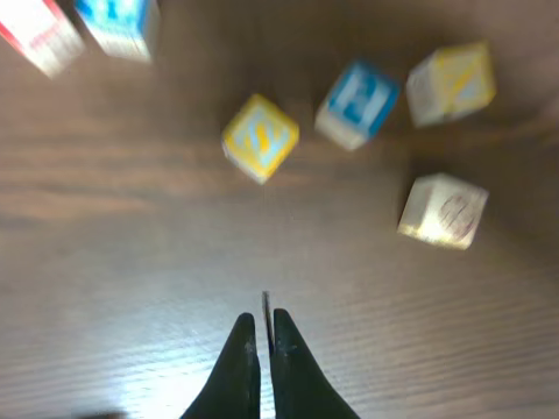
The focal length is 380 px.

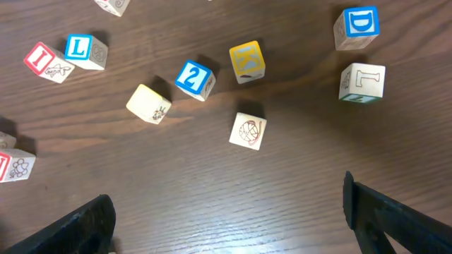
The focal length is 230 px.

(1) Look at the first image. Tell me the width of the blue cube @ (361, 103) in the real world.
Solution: About 3.3 cm.
